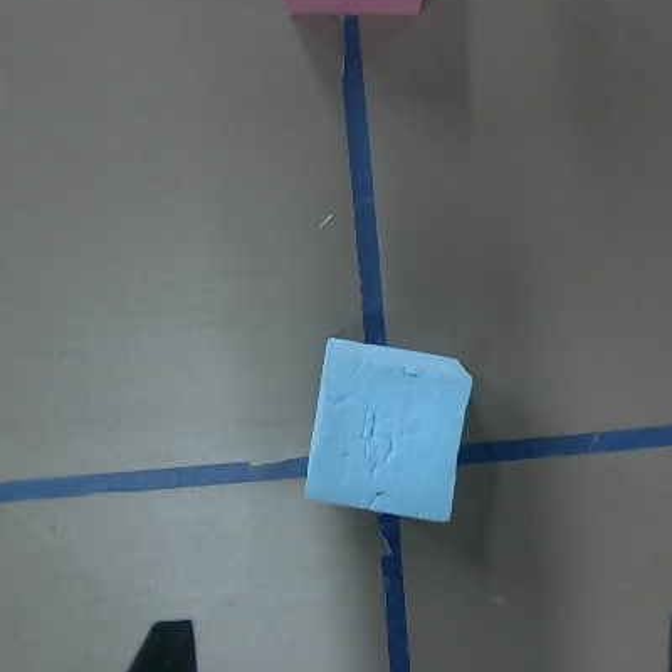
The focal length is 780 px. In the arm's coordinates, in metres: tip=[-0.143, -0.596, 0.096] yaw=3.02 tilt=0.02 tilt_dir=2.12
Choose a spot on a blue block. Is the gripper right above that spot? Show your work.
Blue block: pixel (390, 402)
Where the gripper would land: (396, 453)
Offset right in the image ≈ -0.003 m
Offset up in the image ≈ 0.021 m
Image right, in the arm's axes = (cos(yaw), sin(yaw)) = (cos(3.02), sin(3.02)) = (-0.993, 0.121)
Image up, in the arm's axes = (-sin(yaw), cos(yaw)) = (-0.121, -0.993)
Move = offset right × image right + offset up × image up = -0.003 × (-0.993, 0.121) + 0.021 × (-0.121, -0.993) = (0.000, -0.021) m
Goal = tip + move = (-0.143, -0.596) + (0.000, -0.021) = (-0.143, -0.617) m
Distance to move = √(0.000² + (-0.021)²) = 0.021 m
Lined up (within 0.02 m)? 0.021 ≥ 0.02, so no
